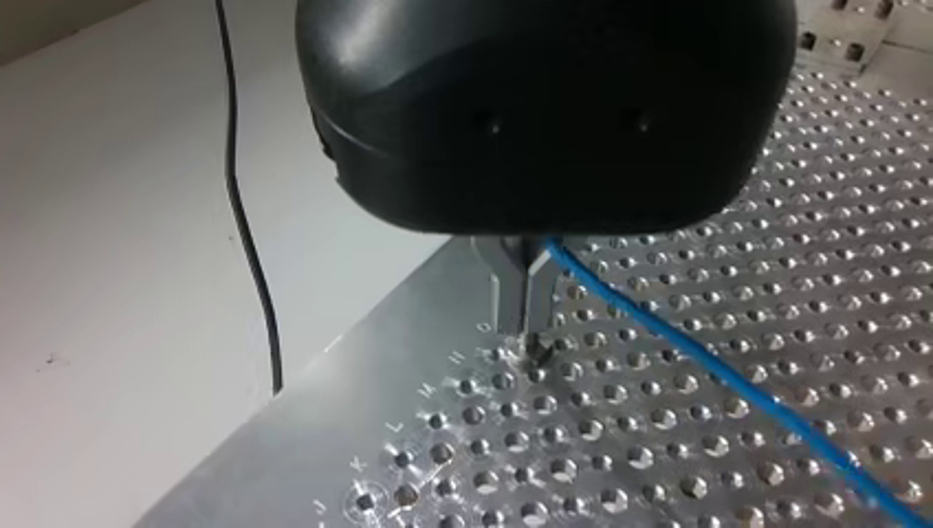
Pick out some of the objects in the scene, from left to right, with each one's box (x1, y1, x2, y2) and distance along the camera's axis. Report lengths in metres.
1. perforated metal plate: [343, 75, 933, 528], 0.300 m
2. metal bracket: [797, 0, 896, 77], 0.453 m

